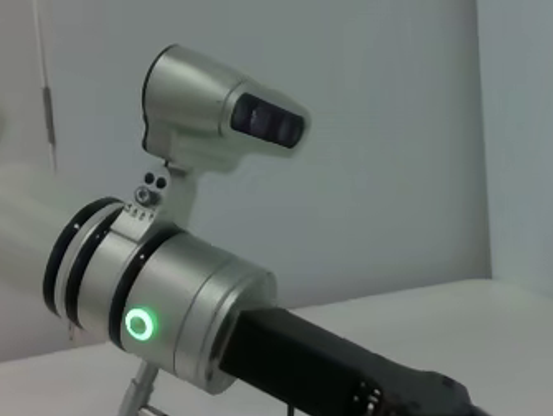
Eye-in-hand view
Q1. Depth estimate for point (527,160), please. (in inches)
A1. 32.8

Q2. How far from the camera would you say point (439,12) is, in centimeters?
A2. 88.8

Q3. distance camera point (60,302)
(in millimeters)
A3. 432

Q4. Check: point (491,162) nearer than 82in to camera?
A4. Yes

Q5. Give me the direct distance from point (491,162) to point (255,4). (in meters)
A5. 0.255

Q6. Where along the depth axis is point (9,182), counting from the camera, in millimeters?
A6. 446

